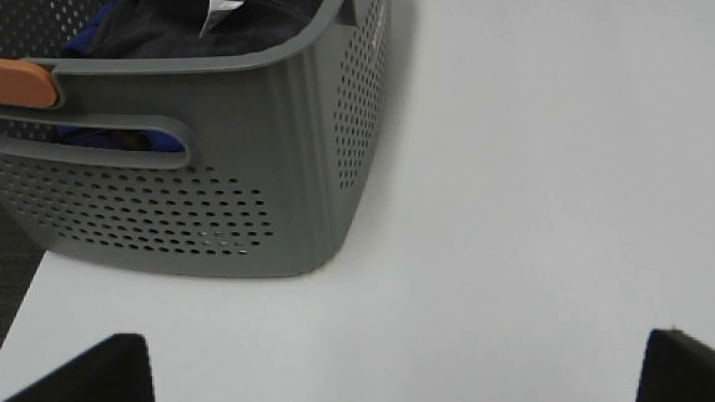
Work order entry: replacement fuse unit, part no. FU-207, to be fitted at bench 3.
(1) For this image, determine the depth of the grey perforated basket at x=250, y=179. Give it in centimeters.
Solution: 34.3 cm
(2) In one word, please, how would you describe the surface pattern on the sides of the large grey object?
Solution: Perforated
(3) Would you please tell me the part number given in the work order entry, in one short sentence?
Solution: The part number is FU-207.
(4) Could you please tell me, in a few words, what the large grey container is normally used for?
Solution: Holding laundry or household items
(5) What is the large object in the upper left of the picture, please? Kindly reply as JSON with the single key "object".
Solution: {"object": "basket"}
(6) In which direction and by how much should the end effector translate sideways to align with the grey perforated basket at x=250, y=179 (centimeters)?
Solution: left by 7.9 cm
